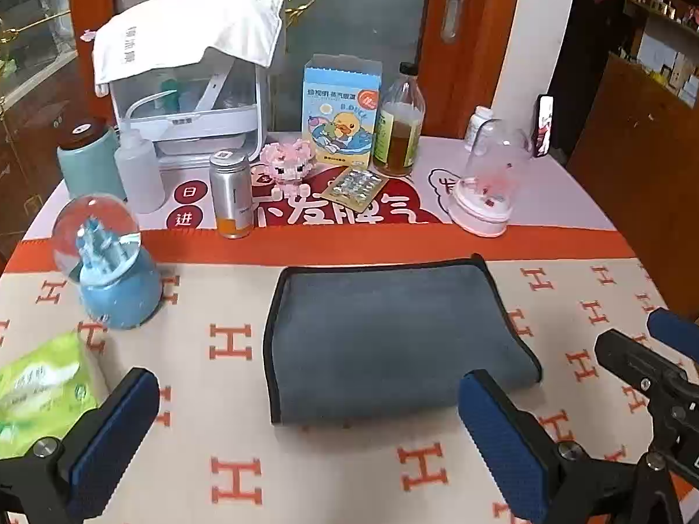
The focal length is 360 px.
Input: False or true: from the camera, it is false that the bottle seen at (398, 128) is right of the green tissue pack?
a) true b) false
Output: b) false
Input: Which arrow key, right or left, moves a cursor on this image from the bottle seen at (398, 128) toward the blue snow globe?
a) right b) left
Output: b) left
Input: To hide the green tissue pack, which half of the photo should you cover, the left or right?
a) right b) left
Output: b) left
Input: Which direction, right or left, would you tug the blue snow globe to get it nearer the middle of the image?
a) left b) right
Output: b) right
